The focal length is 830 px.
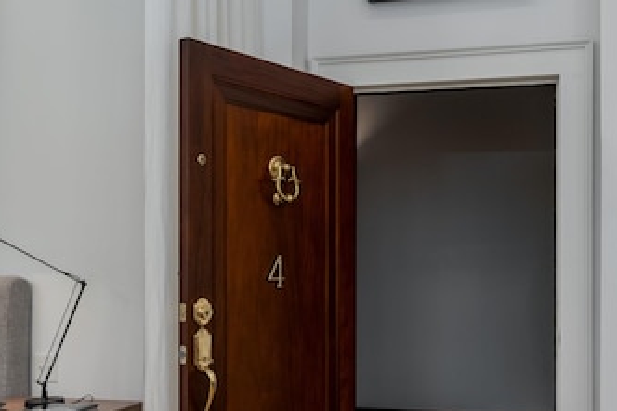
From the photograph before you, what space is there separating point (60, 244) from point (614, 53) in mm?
2419

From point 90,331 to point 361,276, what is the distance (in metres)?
2.43

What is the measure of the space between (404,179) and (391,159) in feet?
0.55

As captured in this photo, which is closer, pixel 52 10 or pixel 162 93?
pixel 162 93

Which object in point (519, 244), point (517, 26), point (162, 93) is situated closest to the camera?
point (162, 93)

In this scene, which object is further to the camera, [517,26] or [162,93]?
[517,26]

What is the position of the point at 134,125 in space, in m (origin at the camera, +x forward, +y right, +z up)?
(3.69, -0.73, 0.33)

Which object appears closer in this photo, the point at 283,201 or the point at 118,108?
the point at 283,201

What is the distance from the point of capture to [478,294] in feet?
17.8

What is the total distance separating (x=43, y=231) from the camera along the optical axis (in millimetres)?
3796

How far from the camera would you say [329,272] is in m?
3.31

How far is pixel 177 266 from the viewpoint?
2713 millimetres

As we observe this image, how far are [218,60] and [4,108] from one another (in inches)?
60.5

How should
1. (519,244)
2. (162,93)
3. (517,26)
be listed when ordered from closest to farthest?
(162,93)
(517,26)
(519,244)

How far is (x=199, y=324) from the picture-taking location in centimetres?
266

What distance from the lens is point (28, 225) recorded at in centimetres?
382

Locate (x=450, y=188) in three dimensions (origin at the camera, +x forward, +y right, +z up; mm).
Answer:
(5547, 953, 113)

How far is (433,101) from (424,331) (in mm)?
1554

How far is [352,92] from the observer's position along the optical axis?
346cm

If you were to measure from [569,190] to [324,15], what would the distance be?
1.27 m

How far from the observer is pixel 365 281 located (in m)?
5.72

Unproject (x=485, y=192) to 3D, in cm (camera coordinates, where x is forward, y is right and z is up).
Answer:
(546, 117, 9)

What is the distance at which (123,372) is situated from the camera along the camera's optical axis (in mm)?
3598
